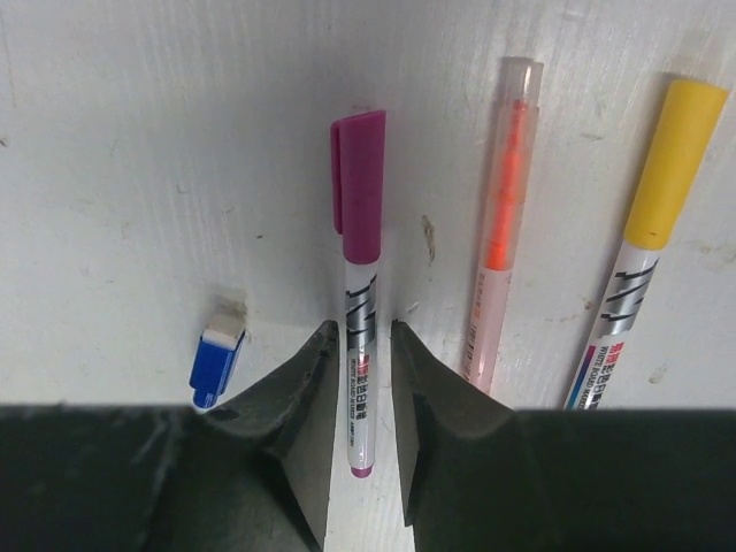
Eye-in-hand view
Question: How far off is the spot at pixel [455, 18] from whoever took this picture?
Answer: In this image, the depth of the spot at pixel [455, 18] is roughly 10.4 centimetres.

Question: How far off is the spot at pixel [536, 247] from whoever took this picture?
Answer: In this image, the depth of the spot at pixel [536, 247] is roughly 13.3 centimetres.

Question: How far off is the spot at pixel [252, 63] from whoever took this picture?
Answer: In this image, the depth of the spot at pixel [252, 63] is roughly 11.2 centimetres.

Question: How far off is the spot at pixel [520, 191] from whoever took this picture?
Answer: In this image, the depth of the spot at pixel [520, 191] is roughly 11.9 centimetres.

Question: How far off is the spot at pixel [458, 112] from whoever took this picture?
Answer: In this image, the depth of the spot at pixel [458, 112] is roughly 11.5 centimetres.

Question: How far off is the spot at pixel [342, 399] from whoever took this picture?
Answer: In this image, the depth of the spot at pixel [342, 399] is roughly 17.1 centimetres.

